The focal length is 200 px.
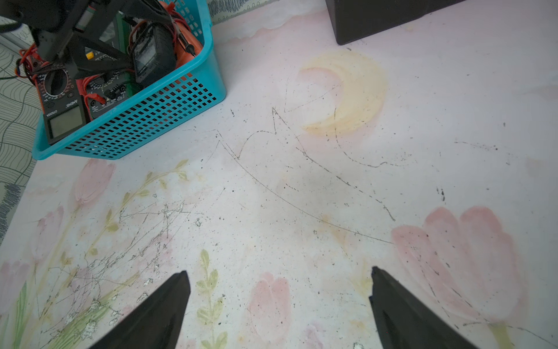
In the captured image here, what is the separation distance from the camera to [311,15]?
0.38 meters

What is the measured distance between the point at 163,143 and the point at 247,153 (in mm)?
190

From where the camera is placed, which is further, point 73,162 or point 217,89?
point 73,162

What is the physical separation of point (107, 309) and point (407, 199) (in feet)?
1.49

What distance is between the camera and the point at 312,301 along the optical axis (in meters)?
0.22

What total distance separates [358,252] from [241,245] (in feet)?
0.49

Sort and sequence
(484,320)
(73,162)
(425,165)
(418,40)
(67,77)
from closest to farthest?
(484,320) < (425,165) < (418,40) < (67,77) < (73,162)

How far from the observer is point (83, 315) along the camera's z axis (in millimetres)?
311

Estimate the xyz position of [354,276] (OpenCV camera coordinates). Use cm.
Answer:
(8.7, 11.0, 21.8)

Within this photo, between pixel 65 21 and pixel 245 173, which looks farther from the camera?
pixel 245 173

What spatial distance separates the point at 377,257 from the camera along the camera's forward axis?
21.8 cm

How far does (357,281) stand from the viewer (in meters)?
0.22

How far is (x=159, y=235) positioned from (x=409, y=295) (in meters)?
0.35

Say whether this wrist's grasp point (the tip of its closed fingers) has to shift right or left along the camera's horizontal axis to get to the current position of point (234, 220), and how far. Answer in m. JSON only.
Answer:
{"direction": "left", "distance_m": 0.062}

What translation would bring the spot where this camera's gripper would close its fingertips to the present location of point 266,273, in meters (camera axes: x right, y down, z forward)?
(-0.014, 0.071, 0.153)

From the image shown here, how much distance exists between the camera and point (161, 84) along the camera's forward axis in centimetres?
27.2

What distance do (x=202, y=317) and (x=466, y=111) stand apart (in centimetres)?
41.0

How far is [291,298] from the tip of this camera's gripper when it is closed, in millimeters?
163

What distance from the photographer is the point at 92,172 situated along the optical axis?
0.43 metres

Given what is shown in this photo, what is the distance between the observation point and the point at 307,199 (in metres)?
0.26

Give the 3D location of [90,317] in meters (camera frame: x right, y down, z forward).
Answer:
(-0.291, 0.214, 0.306)

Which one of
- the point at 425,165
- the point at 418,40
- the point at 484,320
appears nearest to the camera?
the point at 484,320

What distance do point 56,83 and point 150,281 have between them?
34.9cm

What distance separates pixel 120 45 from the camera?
1.035 ft

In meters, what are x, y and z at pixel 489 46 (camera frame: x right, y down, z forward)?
(0.279, -0.151, 0.255)

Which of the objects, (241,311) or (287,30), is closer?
(241,311)

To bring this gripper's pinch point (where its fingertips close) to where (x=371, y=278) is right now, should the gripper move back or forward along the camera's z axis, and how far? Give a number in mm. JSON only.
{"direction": "forward", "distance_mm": 118}
